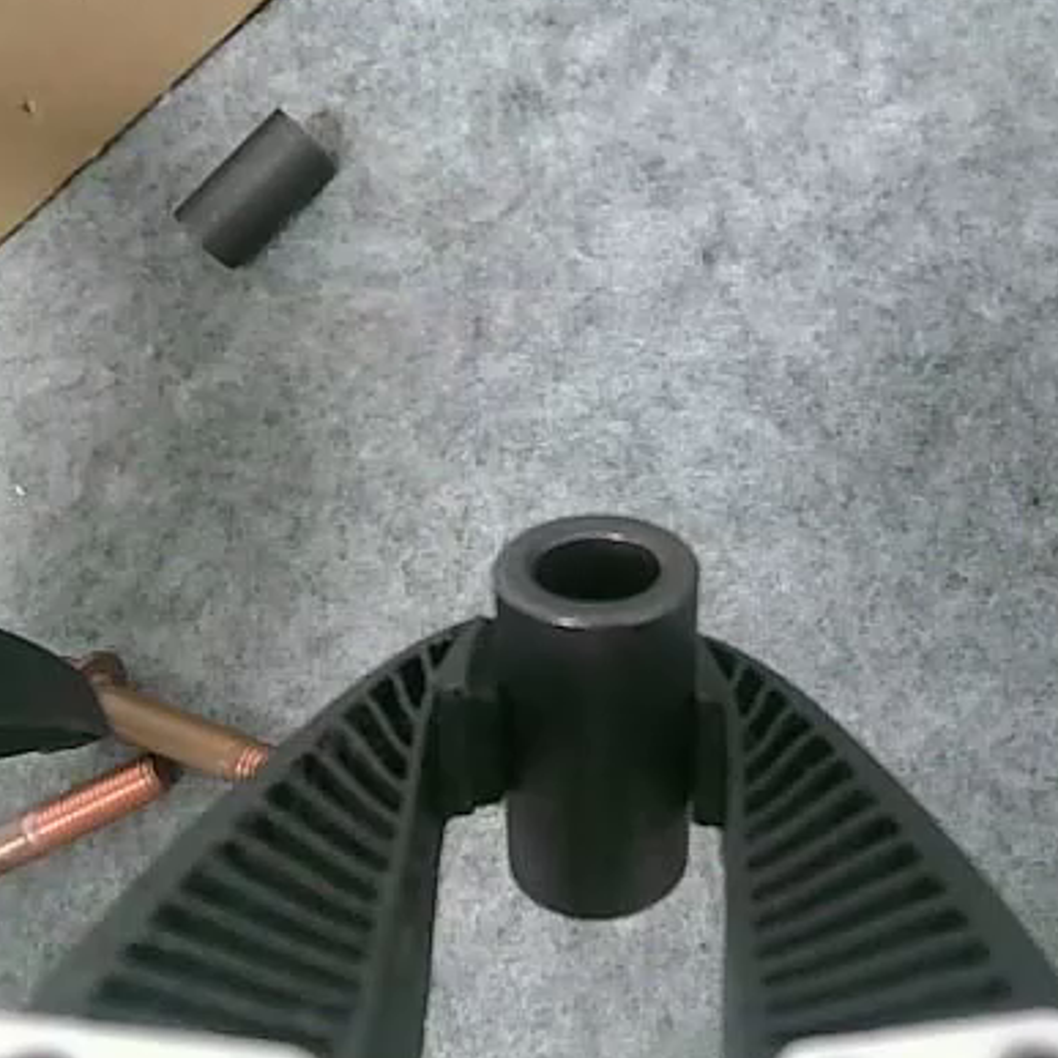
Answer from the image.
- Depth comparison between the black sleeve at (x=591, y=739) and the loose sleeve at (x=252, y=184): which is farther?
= loose sleeve
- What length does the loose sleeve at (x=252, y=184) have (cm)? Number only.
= 3.5
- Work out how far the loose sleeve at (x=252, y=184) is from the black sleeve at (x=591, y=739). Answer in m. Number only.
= 0.202
